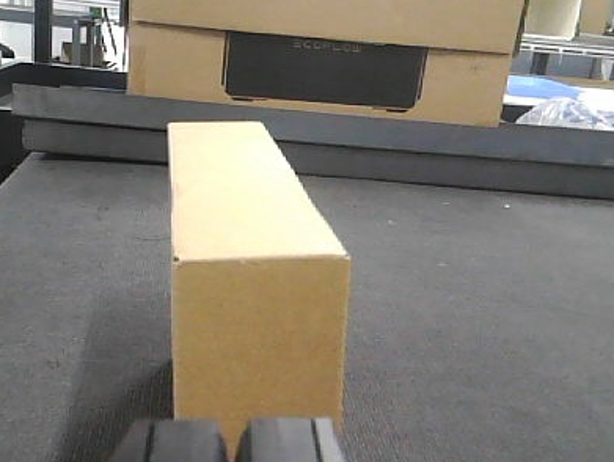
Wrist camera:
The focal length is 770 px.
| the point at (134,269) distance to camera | 0.616 meters |
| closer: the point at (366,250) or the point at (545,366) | the point at (545,366) |
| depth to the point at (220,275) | 0.234 meters |
